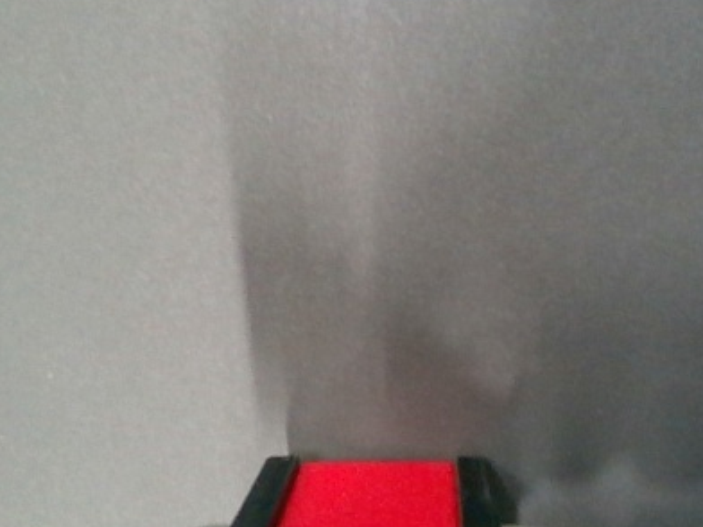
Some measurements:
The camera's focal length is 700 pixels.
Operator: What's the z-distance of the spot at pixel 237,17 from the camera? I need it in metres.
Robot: 0.141
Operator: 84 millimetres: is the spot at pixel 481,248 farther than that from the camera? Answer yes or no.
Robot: yes
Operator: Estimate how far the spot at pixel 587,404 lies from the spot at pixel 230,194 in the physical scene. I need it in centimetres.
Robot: 8.6
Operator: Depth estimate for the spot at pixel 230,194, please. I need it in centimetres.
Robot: 14.9
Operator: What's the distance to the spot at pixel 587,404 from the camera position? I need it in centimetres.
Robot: 14.0
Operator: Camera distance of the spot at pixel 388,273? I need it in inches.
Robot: 5.7
